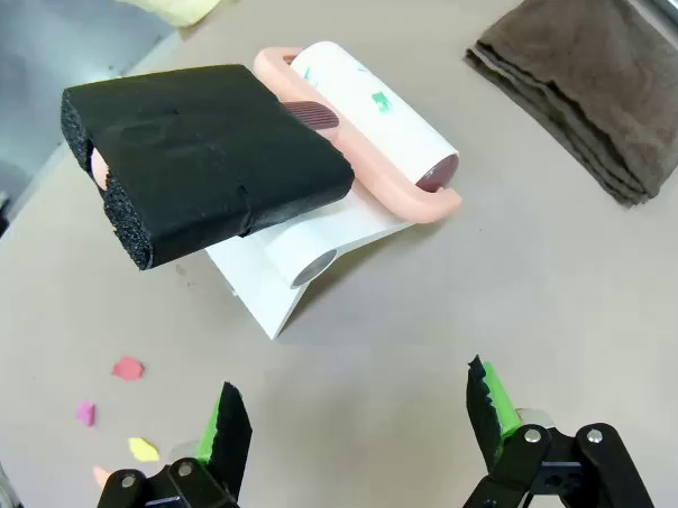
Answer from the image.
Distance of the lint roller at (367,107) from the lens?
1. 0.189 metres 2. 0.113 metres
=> 1
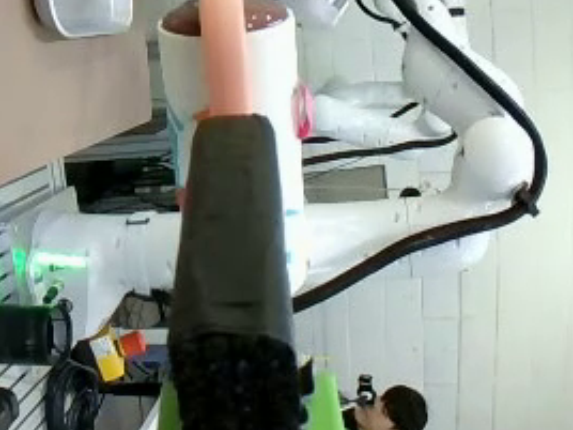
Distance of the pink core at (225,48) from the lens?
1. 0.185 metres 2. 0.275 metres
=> 1
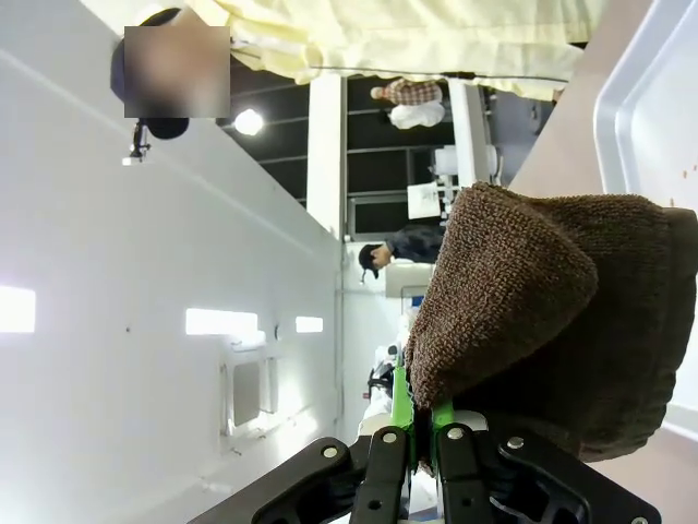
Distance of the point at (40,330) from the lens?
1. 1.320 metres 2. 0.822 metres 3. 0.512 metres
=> 1
